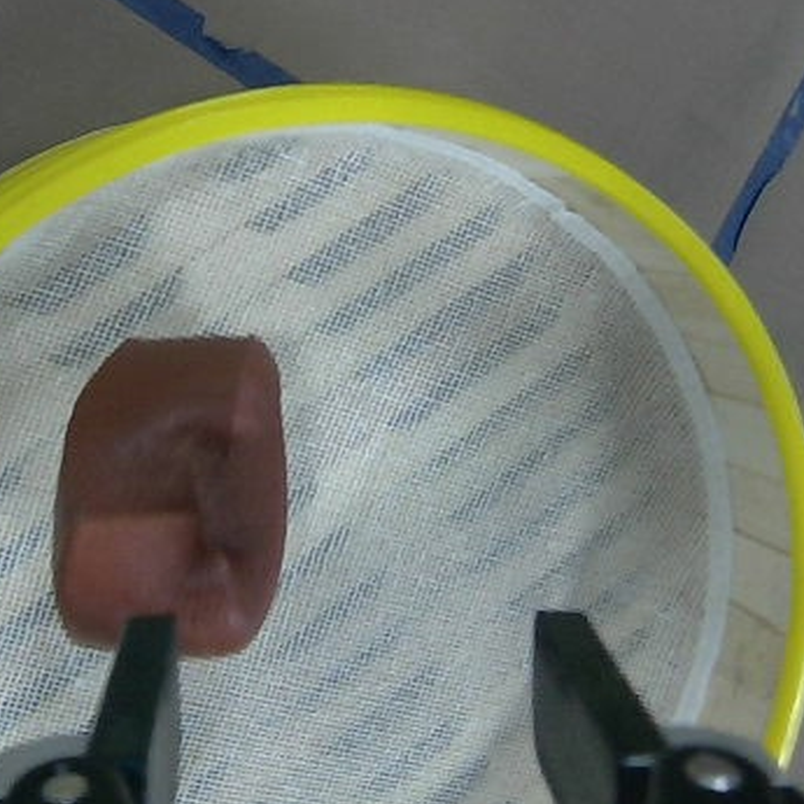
For alignment with the reddish-brown oblong bun, is a left correction of the hand required? Write 1 for yes and 0 for no.
1
How far ahead of the fingertips, along the gripper's axis, is the reddish-brown oblong bun? Roughly is fine.
5 cm
